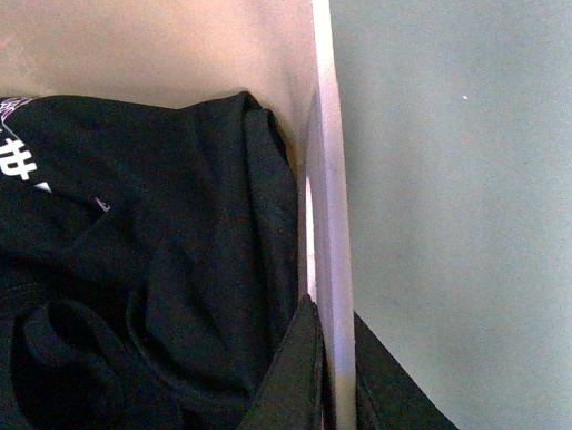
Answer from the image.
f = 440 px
1. What's the distance to the spot at <223, 105> from the camera position? Use a full sentence.
The spot at <223, 105> appears at a camera distance of 221 mm.
2. What's the z-distance of the spot at <229, 285> from the camera? Use a full sentence.
In this image, the depth of the spot at <229, 285> is roughly 200 mm.
3. Is the spot at <301, 309> less than 63 mm out from the lens? (Y/N)
N
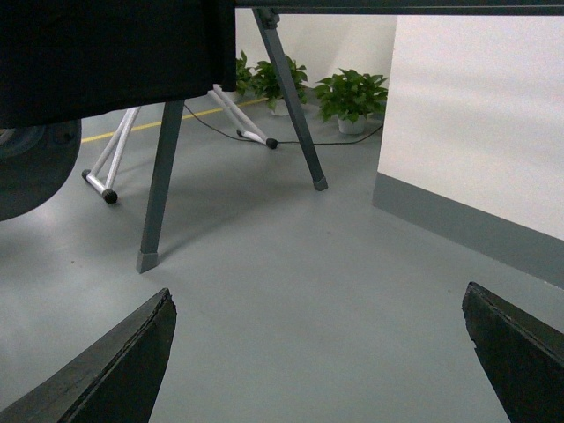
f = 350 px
4. What's the distance to the spot at <114, 397> from the camera position? Use a full sentence.
The spot at <114, 397> appears at a camera distance of 71 mm.
5. What's the z-distance of the spot at <153, 268> from the camera? Use a full sentence.
In this image, the depth of the spot at <153, 268> is roughly 948 mm.
6. Is the spot at <131, 391> less than 200 mm out from the lens? (Y/N)
Y
